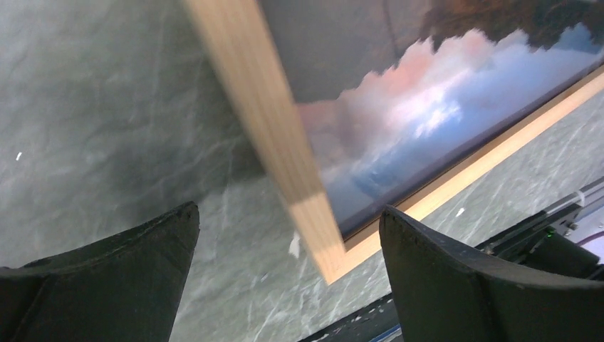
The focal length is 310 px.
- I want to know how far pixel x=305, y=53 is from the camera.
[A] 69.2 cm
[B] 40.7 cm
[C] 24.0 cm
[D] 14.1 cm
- [D] 14.1 cm
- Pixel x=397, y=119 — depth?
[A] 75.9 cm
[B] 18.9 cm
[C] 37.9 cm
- [B] 18.9 cm
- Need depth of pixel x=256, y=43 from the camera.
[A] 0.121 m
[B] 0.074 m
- [A] 0.121 m
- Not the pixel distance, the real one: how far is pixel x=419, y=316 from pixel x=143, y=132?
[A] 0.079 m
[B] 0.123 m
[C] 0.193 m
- [B] 0.123 m
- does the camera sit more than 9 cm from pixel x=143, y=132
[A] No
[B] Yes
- [B] Yes
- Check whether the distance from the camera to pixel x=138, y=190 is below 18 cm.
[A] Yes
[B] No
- [A] Yes
